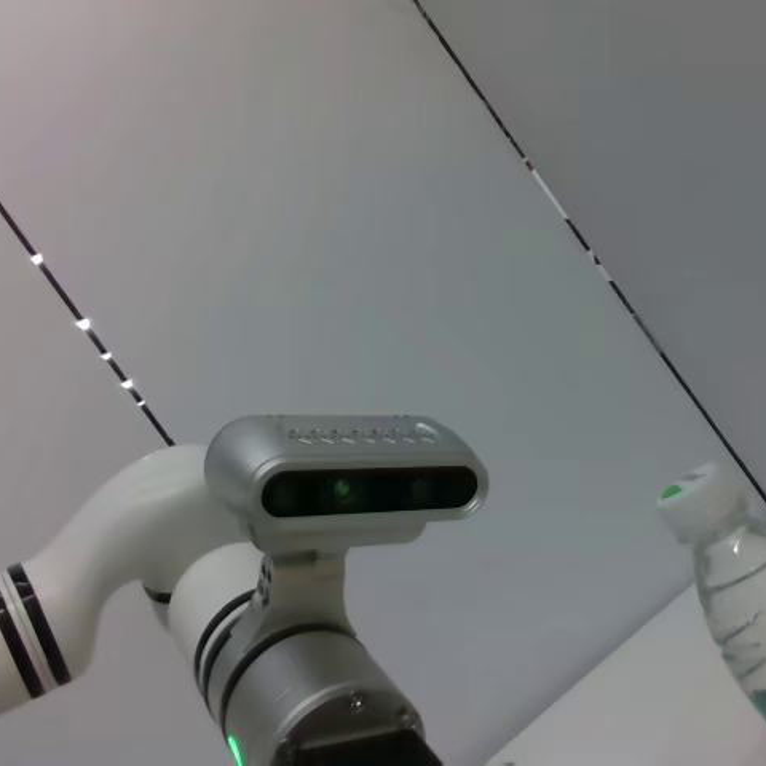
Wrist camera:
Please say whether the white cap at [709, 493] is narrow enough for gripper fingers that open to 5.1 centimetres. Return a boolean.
true
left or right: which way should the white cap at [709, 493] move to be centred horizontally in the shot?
left
